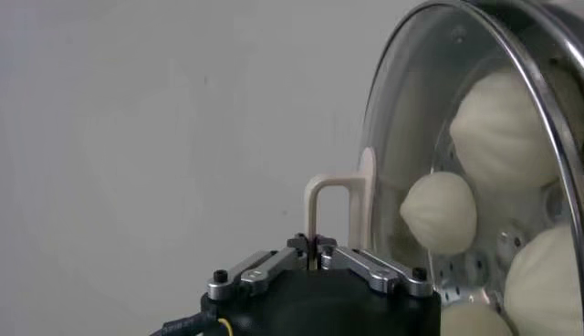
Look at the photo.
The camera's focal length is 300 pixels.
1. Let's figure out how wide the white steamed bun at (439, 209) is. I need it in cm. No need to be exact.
6 cm
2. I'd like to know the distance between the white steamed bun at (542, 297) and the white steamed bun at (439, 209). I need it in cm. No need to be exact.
13 cm
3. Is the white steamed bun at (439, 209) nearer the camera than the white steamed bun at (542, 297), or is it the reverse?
the white steamed bun at (542, 297)
